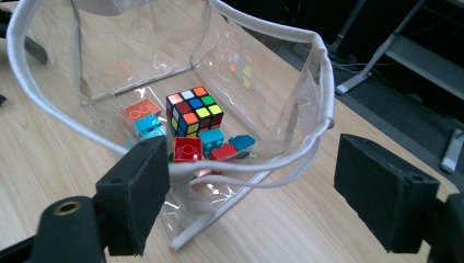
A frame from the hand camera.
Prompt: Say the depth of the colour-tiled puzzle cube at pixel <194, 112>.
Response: 30.1 cm

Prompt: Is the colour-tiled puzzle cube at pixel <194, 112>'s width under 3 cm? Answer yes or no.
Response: No

